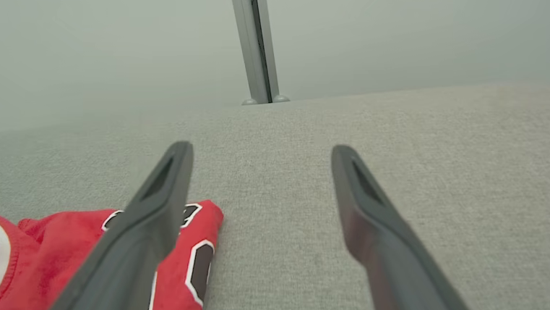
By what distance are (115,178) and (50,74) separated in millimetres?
601

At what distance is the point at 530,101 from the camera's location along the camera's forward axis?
0.38m

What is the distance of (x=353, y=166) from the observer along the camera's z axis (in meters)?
0.10

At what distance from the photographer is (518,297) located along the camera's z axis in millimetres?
198

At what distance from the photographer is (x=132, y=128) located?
0.45m

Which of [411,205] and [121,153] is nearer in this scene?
[411,205]

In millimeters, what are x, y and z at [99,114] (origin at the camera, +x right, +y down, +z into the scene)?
(-422, -97, 823)

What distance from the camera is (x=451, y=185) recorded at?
10.84 inches

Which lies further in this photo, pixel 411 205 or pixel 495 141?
pixel 495 141

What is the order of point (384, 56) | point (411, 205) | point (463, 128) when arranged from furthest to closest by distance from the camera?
point (384, 56), point (463, 128), point (411, 205)

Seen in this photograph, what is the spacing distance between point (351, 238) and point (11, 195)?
1.264 ft

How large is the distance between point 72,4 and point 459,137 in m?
0.74

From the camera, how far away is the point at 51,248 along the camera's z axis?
0.23 metres

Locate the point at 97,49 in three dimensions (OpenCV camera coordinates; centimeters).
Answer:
(-38.3, -22.8, 73.2)

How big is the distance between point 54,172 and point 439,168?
0.38 meters

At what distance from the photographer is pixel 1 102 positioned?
83.3 cm

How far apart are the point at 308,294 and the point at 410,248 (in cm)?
15.4

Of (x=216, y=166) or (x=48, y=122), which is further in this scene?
(x=48, y=122)

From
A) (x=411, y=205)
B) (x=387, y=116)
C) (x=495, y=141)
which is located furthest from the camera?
(x=387, y=116)

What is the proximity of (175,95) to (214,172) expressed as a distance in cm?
50.0

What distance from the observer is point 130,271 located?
2.64 inches

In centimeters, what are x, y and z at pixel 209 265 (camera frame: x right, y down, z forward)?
(-4.2, 7.0, 22.7)

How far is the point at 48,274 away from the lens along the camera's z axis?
0.21 metres
